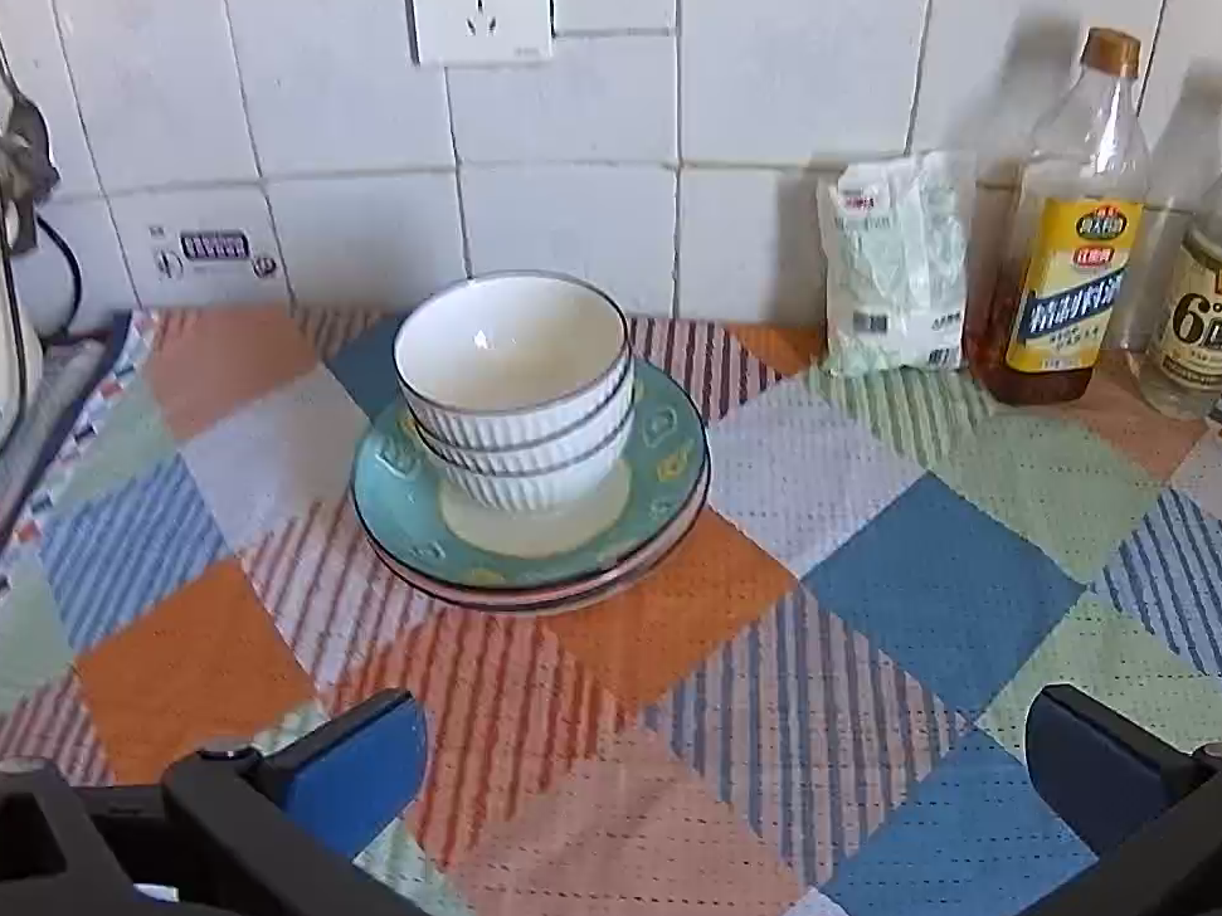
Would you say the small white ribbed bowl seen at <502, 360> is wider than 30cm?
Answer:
no
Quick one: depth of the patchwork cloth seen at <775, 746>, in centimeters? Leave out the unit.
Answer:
42.8
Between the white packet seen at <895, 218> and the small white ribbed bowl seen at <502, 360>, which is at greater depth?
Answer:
white packet
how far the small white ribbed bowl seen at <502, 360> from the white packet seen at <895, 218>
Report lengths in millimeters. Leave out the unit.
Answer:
262
